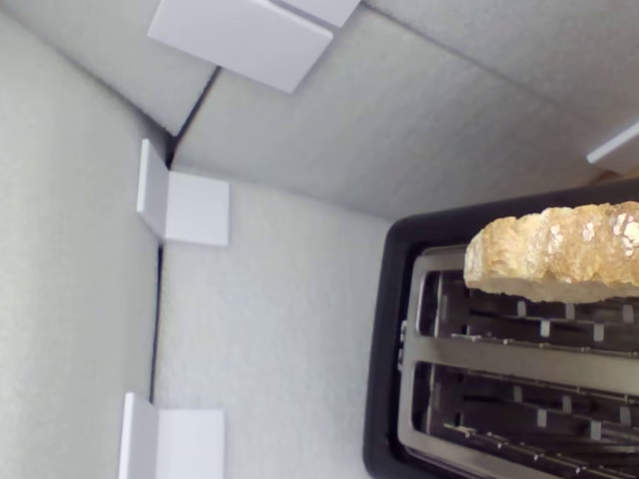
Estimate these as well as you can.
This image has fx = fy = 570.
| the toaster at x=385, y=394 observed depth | 0.509 m. |
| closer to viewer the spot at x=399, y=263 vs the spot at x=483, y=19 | The spot at x=483, y=19. |
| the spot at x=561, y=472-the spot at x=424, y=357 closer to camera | The spot at x=561, y=472. |
